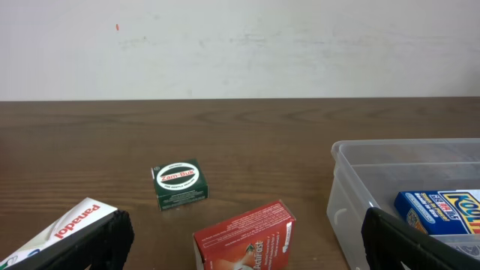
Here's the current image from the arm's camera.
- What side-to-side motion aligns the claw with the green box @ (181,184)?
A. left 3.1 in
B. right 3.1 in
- A.
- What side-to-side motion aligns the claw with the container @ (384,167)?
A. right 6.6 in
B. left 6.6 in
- A.
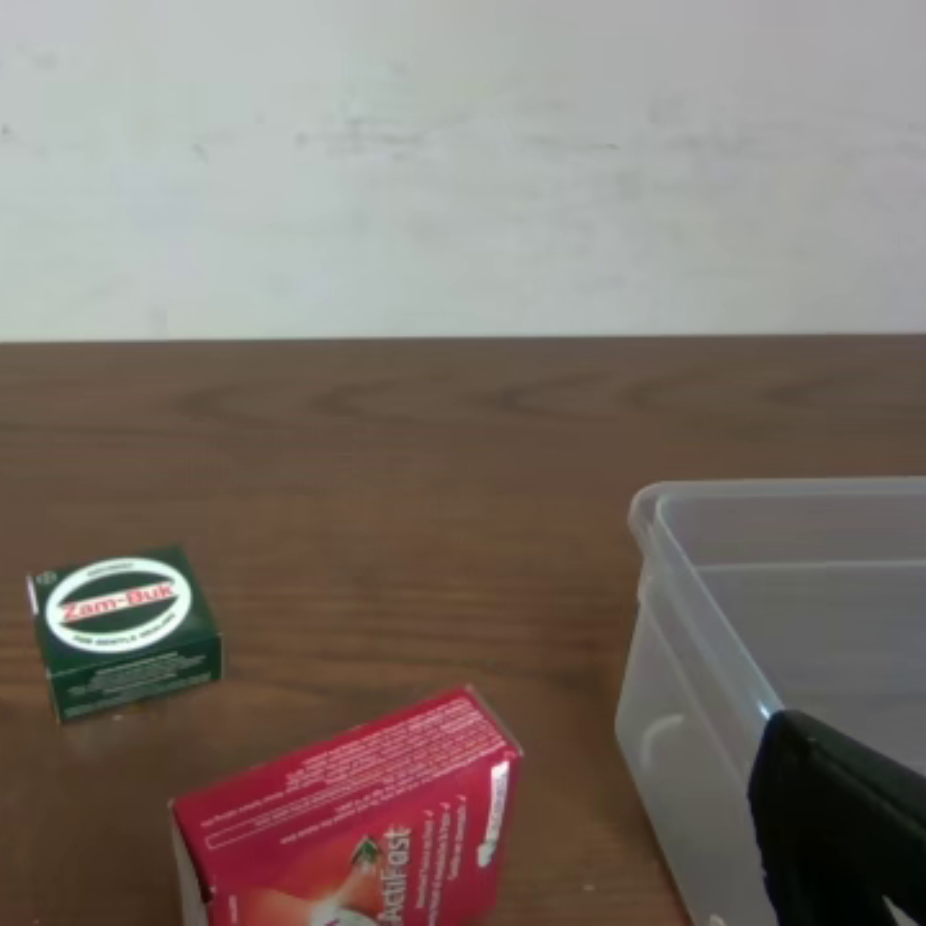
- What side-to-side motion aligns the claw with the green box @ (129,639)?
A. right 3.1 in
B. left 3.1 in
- B.
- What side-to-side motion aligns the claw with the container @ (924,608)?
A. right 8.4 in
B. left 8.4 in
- A.
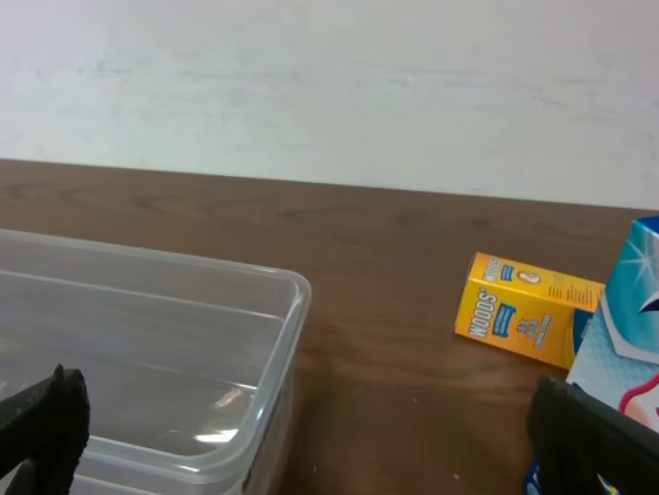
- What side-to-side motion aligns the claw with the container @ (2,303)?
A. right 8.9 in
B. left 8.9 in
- B.
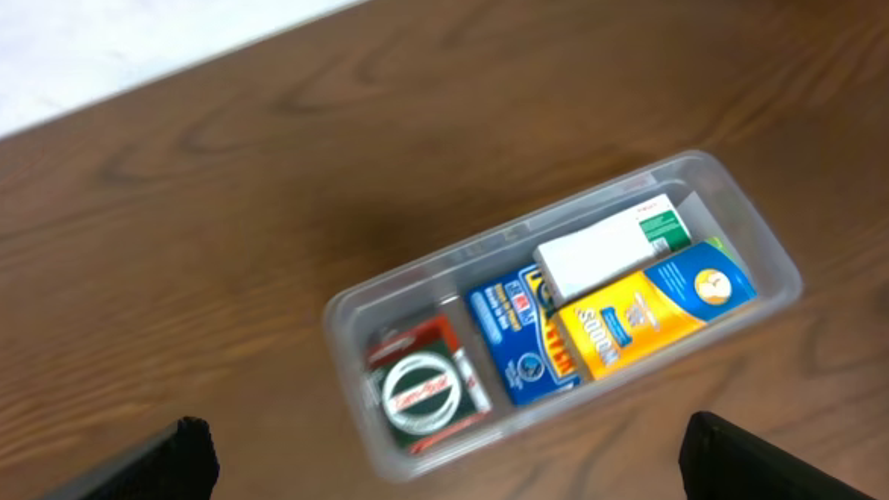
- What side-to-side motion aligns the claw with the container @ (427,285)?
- Left 0.3 in
